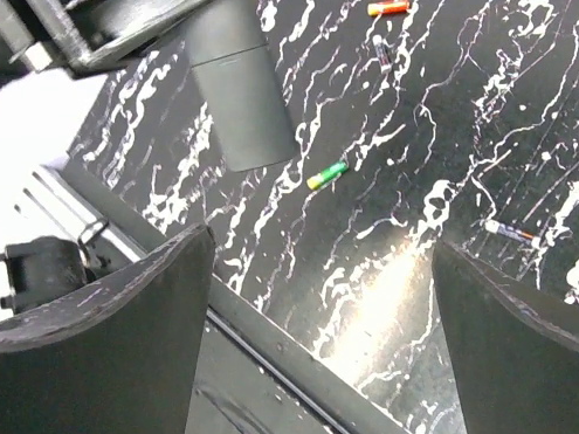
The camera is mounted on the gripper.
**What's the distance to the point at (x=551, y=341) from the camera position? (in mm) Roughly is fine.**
72 mm

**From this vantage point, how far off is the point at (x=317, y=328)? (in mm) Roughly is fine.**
441 mm

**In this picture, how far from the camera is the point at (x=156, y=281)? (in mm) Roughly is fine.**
109 mm

